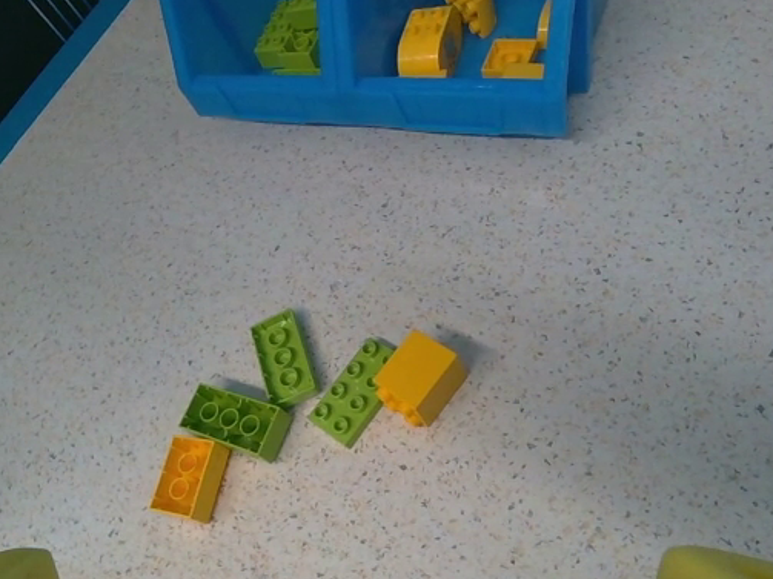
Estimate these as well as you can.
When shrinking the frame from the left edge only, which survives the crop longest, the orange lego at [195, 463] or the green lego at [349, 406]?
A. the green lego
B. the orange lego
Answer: A.
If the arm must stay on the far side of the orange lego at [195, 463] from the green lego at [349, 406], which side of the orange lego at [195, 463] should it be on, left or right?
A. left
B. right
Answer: A.
